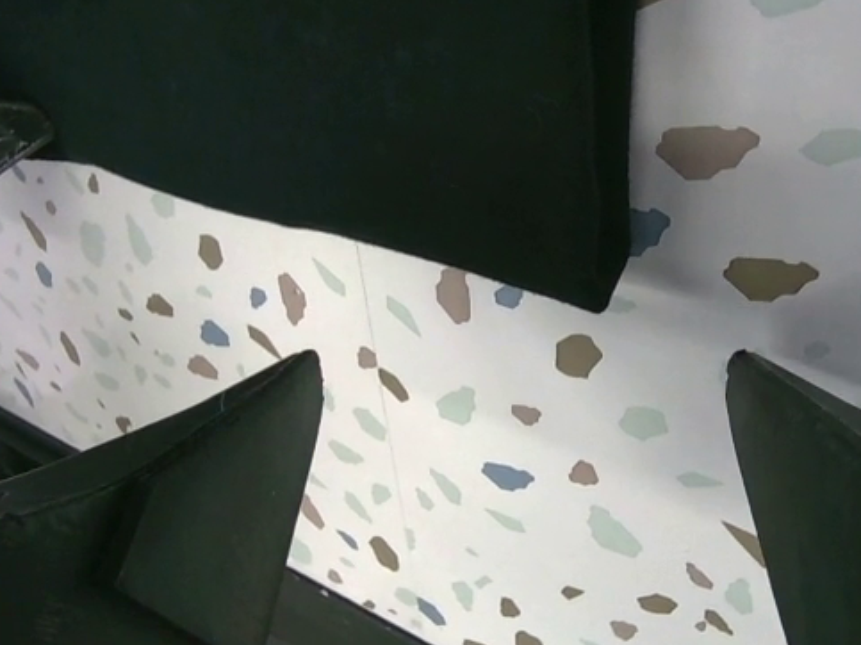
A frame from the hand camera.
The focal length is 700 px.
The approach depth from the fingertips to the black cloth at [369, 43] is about 61 millimeters.
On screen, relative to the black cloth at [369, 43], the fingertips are lower.
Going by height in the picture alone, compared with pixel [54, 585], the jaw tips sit higher.
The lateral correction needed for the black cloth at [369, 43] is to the left.
